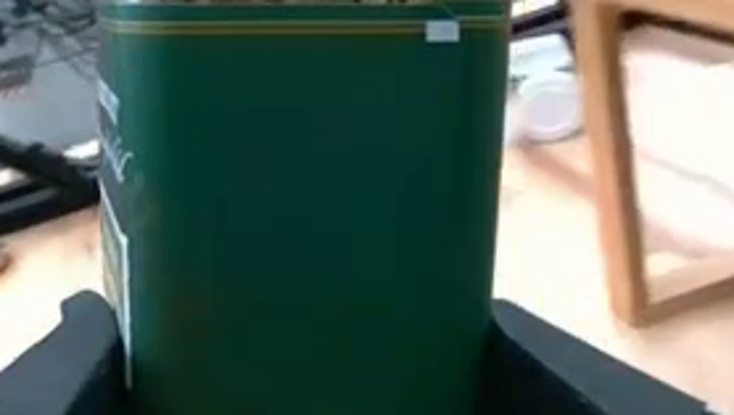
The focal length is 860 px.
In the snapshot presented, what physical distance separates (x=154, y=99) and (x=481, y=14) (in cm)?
3.4

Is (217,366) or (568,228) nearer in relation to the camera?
(217,366)

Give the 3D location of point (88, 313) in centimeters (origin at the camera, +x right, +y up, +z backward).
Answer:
(-3.2, -1.2, -9.5)

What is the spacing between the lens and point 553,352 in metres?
0.091

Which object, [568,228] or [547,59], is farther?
[547,59]

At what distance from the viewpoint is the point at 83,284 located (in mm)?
557

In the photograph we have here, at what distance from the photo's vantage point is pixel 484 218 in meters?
0.096

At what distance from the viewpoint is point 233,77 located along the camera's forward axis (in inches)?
3.26

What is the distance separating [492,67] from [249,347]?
3.8 centimetres

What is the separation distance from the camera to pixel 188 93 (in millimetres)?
82

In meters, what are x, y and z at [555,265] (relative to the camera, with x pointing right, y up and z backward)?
(0.094, -0.030, -0.463)

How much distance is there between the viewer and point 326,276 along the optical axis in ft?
0.295

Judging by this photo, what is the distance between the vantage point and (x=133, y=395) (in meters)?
0.091

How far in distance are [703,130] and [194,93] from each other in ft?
1.754

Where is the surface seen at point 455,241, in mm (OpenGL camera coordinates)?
(9, -4, -94)

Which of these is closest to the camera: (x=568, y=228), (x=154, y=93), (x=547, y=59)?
(x=154, y=93)

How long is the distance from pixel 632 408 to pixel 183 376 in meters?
0.043

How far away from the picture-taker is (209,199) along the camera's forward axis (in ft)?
0.278

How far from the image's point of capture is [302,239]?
88 mm

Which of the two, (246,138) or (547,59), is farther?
(547,59)

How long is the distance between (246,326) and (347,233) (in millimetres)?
14

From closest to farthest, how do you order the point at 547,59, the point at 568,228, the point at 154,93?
the point at 154,93, the point at 568,228, the point at 547,59
